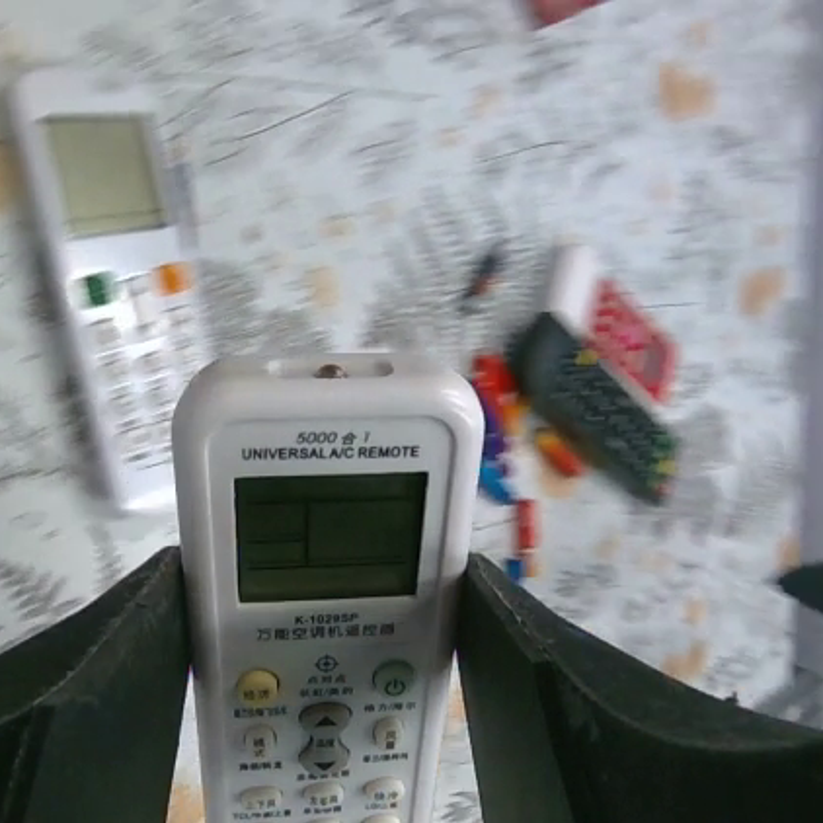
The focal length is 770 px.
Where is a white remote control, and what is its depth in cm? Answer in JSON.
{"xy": [324, 646], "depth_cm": 13.6}
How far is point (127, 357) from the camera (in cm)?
24.7
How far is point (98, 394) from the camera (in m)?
0.243
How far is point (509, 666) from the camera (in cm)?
10.0
